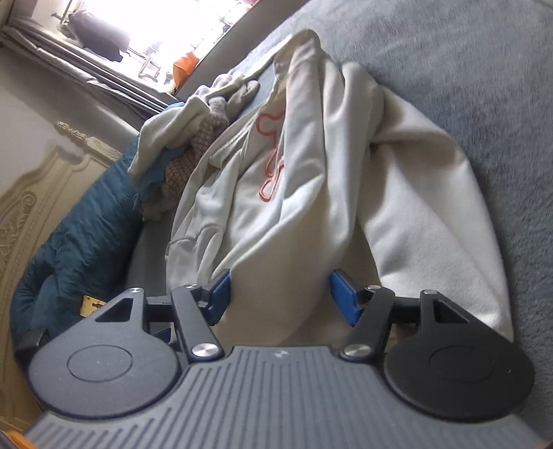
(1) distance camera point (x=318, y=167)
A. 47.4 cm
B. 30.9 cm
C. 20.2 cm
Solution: C. 20.2 cm
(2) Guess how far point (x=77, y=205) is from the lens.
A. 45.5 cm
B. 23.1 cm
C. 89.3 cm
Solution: C. 89.3 cm
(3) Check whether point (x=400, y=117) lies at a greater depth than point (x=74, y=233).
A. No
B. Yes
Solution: A. No
